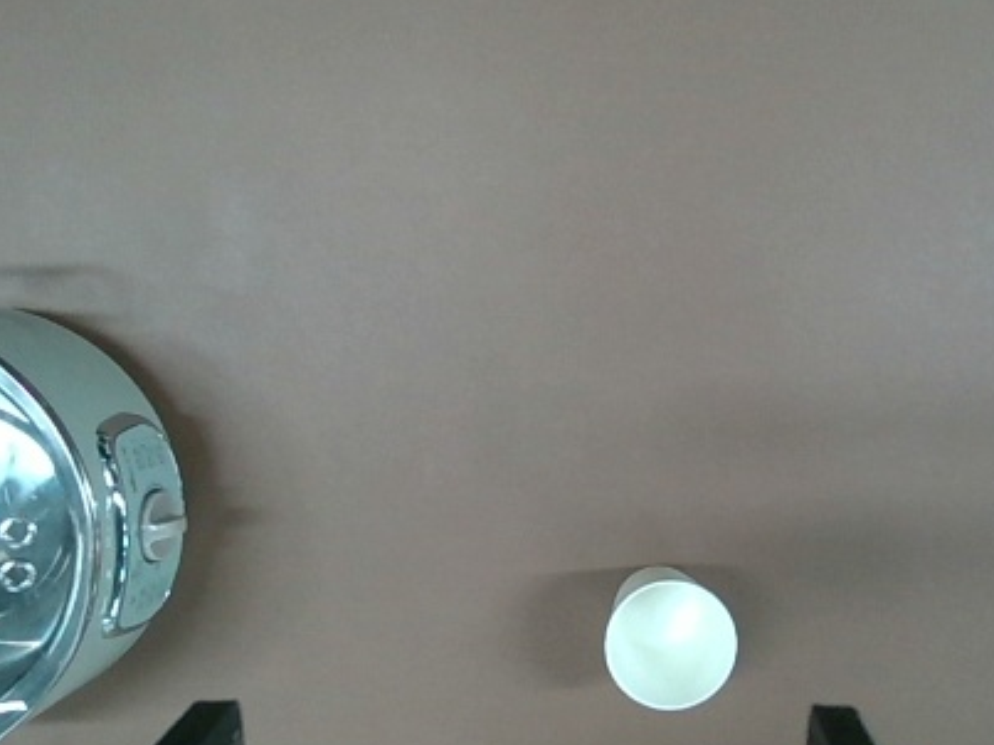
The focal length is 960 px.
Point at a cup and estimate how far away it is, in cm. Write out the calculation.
Position in the image: (667, 632)
Edge pixels: (605, 638), (736, 638)
Span in the image = 736 - 605 = 131 px
Physical span ≈ 7.7 cm
Distance = focal length · physical span / span in the image = 960 · 7.7 / 131 = 56.4 cm
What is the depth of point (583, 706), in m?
0.641
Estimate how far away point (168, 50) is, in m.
0.602
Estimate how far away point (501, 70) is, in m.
0.615
